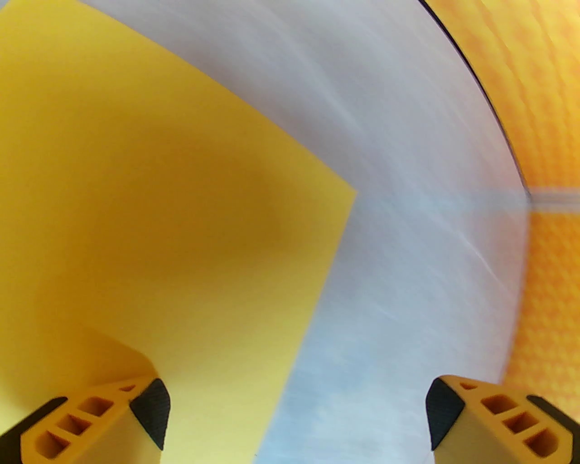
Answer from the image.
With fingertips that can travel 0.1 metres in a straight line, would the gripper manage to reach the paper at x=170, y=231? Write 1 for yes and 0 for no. 1
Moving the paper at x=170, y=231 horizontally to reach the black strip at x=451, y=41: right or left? right
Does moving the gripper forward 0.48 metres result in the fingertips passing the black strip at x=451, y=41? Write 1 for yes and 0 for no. 1
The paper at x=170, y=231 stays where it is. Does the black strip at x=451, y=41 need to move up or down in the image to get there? down
